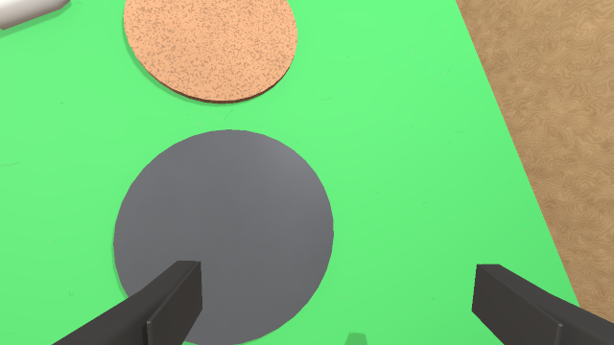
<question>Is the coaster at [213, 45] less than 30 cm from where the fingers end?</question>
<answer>yes</answer>
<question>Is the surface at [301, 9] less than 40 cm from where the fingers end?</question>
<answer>yes</answer>
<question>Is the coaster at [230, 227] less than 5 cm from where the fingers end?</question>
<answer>no</answer>
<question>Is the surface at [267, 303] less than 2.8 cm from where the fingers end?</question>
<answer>no</answer>
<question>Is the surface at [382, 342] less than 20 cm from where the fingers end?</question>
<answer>yes</answer>
